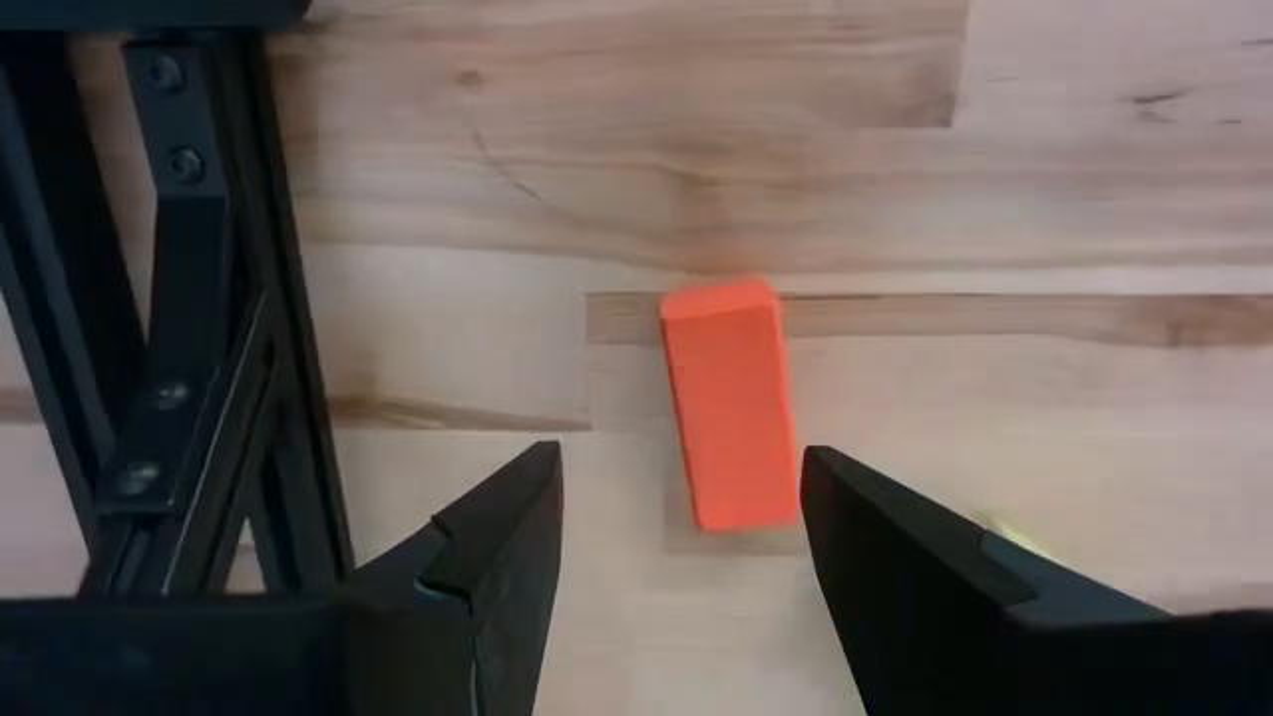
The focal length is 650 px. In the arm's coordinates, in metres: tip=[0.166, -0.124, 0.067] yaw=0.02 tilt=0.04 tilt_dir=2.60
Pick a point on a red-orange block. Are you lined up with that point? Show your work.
Red-orange block: pixel (728, 404)
Spot straight below the gripper: (689, 363)
Error right in the image ≈ 0.011 m
Error up in the image ≈ -0.011 m
Image right, in the arm's axes = (cos(yaw), sin(yaw)) = (cos(0.02), sin(0.02)) = (1.000, 0.020)
Image up, in the arm's axes = (-sin(yaw), cos(yaw)) = (-0.020, 1.000)
Move = error right × image right + error up × image up = 0.011 × (1.000, 0.020) + (-0.011) × (-0.020, 1.000) = (0.011, -0.011) m
New position = tip + move = (0.166, -0.124) + (0.011, -0.011) = (0.177, -0.135) m
Distance to move = √(0.011² + (-0.011)²) = 0.016 m
Lined up (within 0.02 m)? 0.016 < 0.02, so yes
